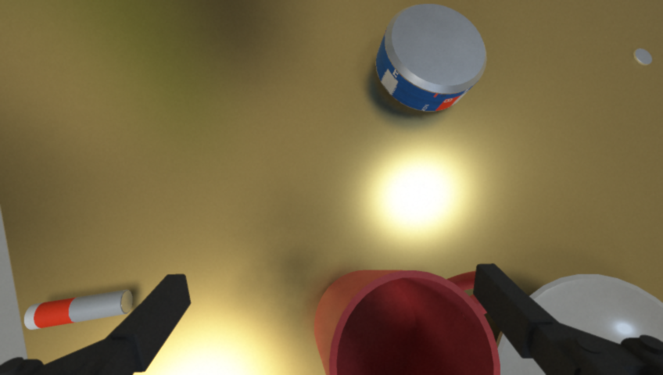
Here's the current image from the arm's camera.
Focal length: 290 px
### What advance is still needed to bring the fingertips level with the mug?
(1) 7.0 cm (2) 4.5 cm
1

### Would the hand remain short of the battery following a 4 cm forward move along its axis?
(1) No (2) Yes
2

### For the fingertips to meet the can, what sideways, vertical and forward/back shift is required?
(1) right: 7.8 cm, down: 9.7 cm, forward: 14.9 cm (2) left: 7.8 cm, down: 9.7 cm, forward: 14.9 cm (3) left: 7.8 cm, up: 9.7 cm, forward: 14.9 cm (4) right: 7.8 cm, up: 9.7 cm, forward: 14.9 cm
4

